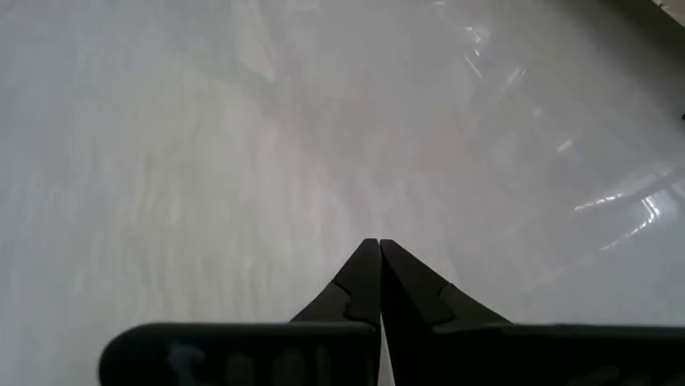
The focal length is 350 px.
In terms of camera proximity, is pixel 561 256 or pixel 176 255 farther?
pixel 561 256

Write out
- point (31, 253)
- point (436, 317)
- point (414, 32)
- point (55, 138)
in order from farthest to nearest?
1. point (414, 32)
2. point (55, 138)
3. point (31, 253)
4. point (436, 317)

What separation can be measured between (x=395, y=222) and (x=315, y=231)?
3.1 cm

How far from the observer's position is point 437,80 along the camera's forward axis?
17.9 centimetres

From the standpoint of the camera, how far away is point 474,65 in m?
0.19

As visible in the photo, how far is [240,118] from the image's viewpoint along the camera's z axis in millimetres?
144

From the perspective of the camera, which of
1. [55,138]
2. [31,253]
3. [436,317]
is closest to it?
[436,317]

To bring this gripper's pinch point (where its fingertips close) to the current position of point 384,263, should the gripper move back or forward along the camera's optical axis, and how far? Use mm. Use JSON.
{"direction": "back", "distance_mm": 23}

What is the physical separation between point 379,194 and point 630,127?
0.16m

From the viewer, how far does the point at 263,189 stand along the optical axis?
0.13 m

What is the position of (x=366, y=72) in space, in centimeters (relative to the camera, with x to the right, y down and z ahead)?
(1.0, -6.1, 17.3)

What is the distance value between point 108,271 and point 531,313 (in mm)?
140

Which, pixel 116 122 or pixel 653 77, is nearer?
pixel 116 122

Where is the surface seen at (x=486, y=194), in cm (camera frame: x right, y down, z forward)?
(5.9, 0.0, 14.6)

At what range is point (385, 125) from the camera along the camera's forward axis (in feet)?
0.51

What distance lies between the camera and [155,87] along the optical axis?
145mm

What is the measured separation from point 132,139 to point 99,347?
7.3 centimetres

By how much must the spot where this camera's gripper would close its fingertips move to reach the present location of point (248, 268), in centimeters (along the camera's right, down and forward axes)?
(-4.3, 0.5, 0.4)

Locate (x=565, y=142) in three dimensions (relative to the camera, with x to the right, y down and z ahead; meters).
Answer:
(0.109, -0.026, 0.172)

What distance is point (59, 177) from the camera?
0.12 m

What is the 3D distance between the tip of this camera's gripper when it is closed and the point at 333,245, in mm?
20

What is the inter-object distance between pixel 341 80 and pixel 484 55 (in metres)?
0.09

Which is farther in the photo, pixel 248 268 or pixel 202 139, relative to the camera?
pixel 202 139

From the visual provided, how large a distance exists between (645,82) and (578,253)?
6.00 inches

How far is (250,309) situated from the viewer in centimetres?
10.6

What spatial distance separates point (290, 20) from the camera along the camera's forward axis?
0.601 feet

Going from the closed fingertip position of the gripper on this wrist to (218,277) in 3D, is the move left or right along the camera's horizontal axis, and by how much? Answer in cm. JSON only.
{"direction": "left", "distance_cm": 5.1}
